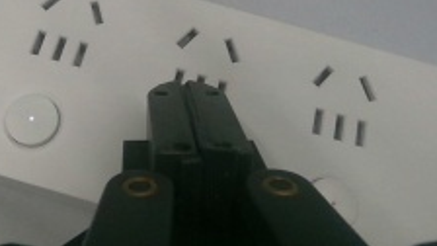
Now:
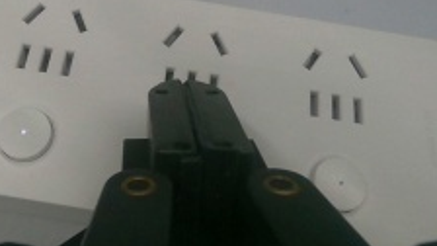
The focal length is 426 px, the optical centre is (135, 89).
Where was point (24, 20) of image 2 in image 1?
[177, 44]
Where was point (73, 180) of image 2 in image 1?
hidden
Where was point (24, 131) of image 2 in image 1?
hidden
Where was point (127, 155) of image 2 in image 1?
on the gripper
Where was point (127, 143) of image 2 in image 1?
on the gripper
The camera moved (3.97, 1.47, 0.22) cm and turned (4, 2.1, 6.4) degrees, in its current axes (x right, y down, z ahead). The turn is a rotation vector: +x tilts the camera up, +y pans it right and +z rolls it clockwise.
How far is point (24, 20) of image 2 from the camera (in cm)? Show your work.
In image 1: (177, 44)
Lens distortion: small
Corrected for the turn = (177, 44) rotated by (-4, -2.1, -6.4) degrees = (158, 70)
Parallax in x = 158 - 24 = 134 px
Pixels from centre = 158 - 135 = 23 px
Depth = (focal length × move right - pixels from centre × move ahead) / parallax = (426 × 3.97 - 23 × 0.22) / 134 = (1691.22 - 5.06) / 134 = 1686.16 / 134 = 12.6 cm
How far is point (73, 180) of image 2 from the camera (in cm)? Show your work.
In image 1: hidden, so can't triangulate
Depth by eye ≈ 10.8 cm
